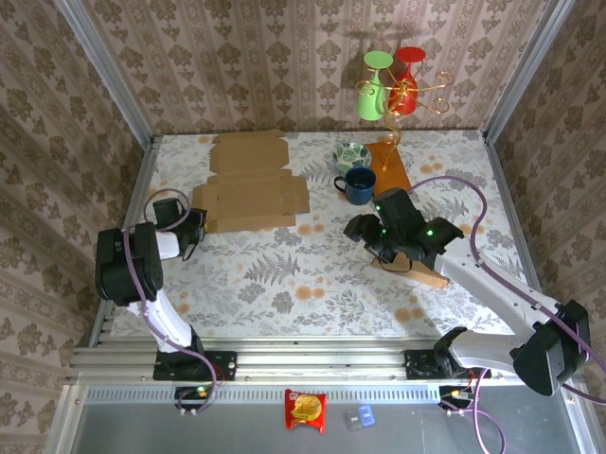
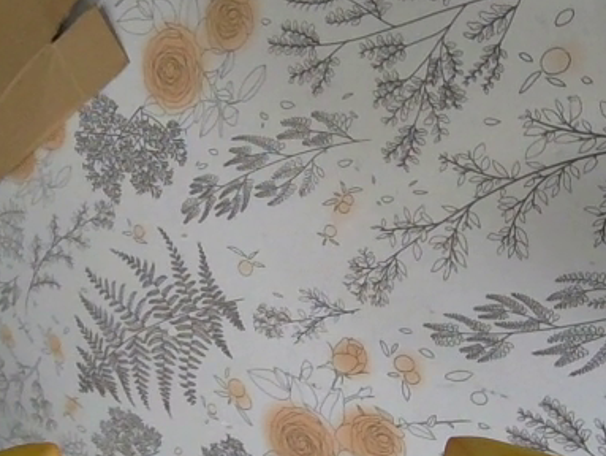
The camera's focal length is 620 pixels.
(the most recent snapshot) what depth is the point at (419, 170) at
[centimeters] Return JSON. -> {"value_cm": 24.5}
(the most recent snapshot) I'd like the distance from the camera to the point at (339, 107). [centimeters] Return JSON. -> {"value_cm": 25.7}
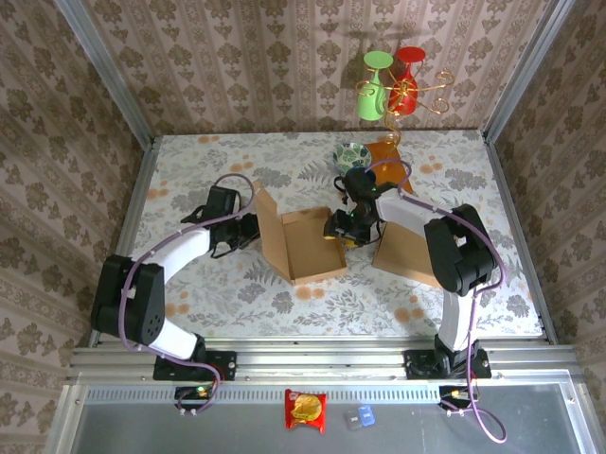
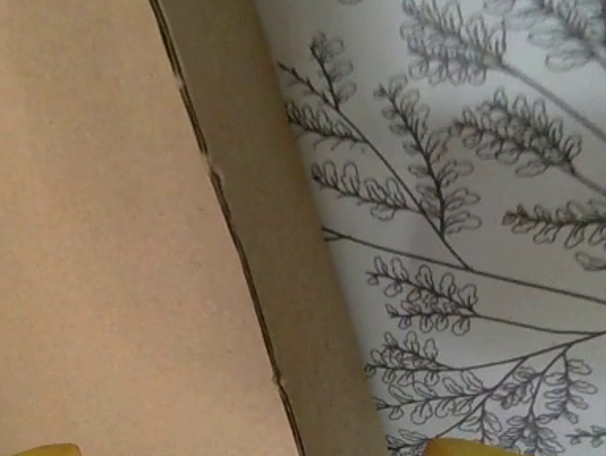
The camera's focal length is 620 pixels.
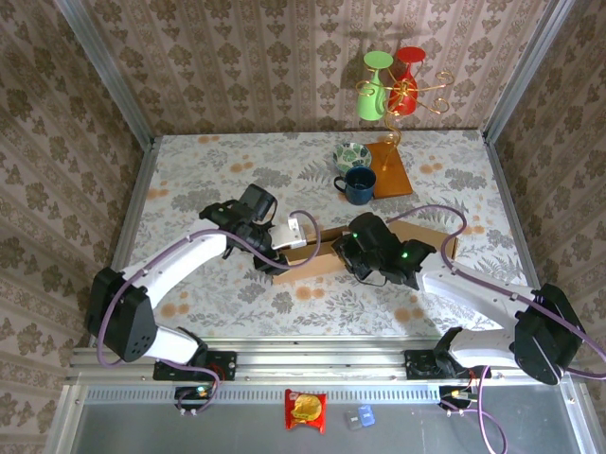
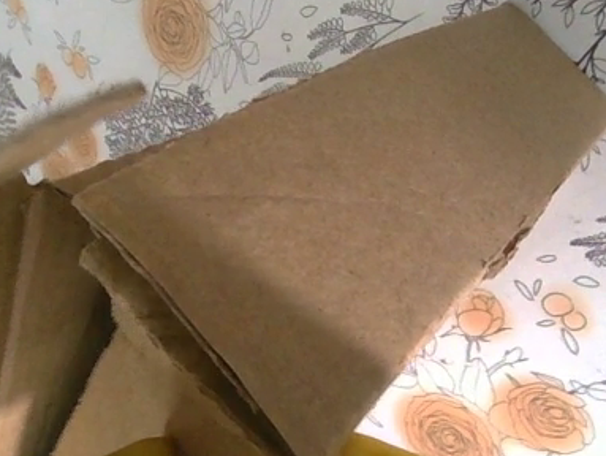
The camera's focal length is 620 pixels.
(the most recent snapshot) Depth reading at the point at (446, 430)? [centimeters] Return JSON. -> {"value_cm": 23.6}
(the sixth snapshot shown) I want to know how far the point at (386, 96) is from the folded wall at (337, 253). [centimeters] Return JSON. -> {"value_cm": 4.0}
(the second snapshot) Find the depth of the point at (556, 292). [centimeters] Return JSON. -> {"value_cm": 22.7}
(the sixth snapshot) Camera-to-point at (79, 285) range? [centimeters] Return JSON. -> {"value_cm": 8.4}
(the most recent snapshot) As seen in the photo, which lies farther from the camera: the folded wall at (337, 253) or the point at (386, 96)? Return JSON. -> {"value": "point at (386, 96)"}
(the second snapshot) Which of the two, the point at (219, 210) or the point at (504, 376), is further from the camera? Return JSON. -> {"value": "point at (219, 210)"}
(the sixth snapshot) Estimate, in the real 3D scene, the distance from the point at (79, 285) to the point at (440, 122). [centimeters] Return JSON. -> {"value_cm": 7.2}
